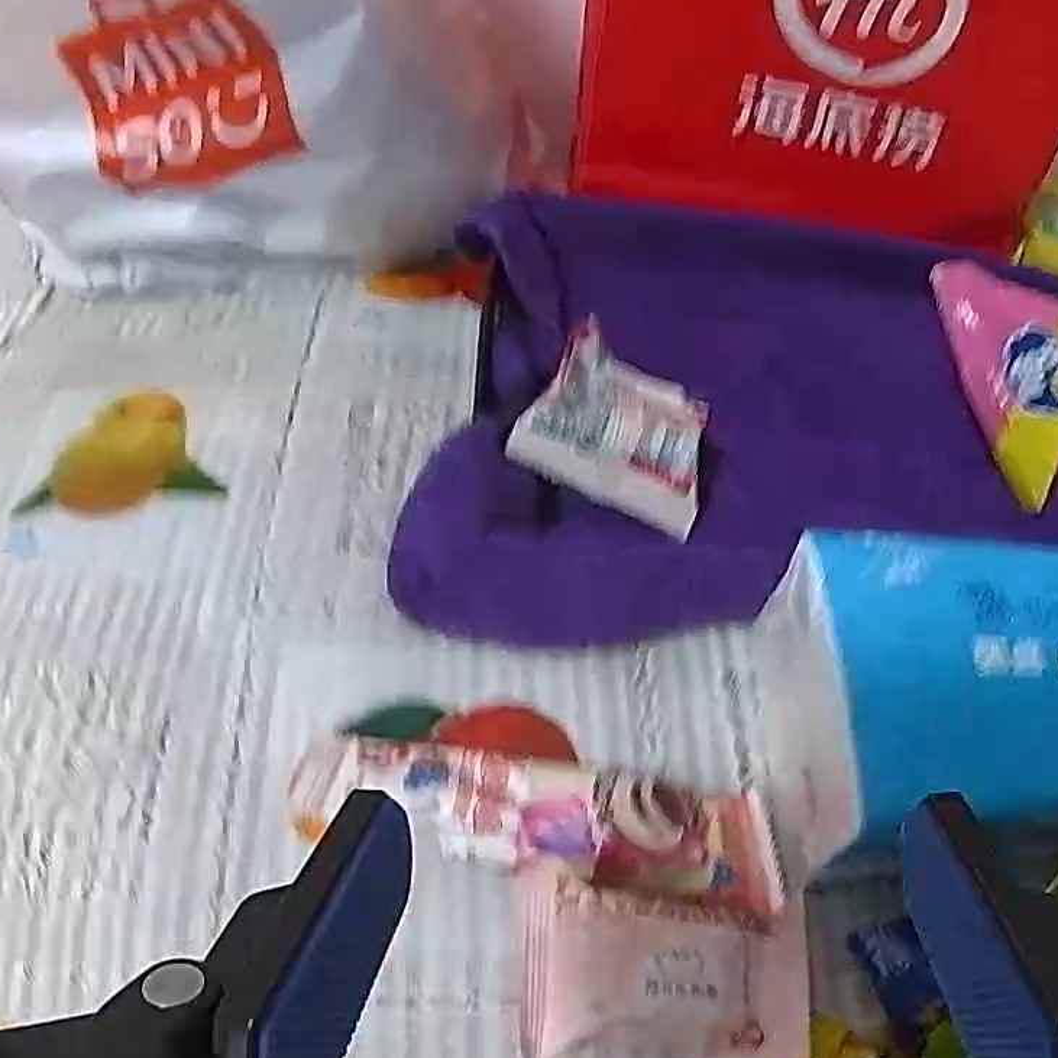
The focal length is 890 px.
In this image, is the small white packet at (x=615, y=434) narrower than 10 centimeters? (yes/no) yes
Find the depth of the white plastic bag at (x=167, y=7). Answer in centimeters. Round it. about 23 centimeters
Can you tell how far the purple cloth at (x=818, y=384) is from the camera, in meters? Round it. about 0.37 meters
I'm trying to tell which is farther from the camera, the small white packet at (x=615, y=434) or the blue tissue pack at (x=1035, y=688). the small white packet
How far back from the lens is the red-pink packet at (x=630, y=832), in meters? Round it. about 0.21 meters
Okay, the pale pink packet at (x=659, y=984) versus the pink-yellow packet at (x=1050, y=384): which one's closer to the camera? the pale pink packet
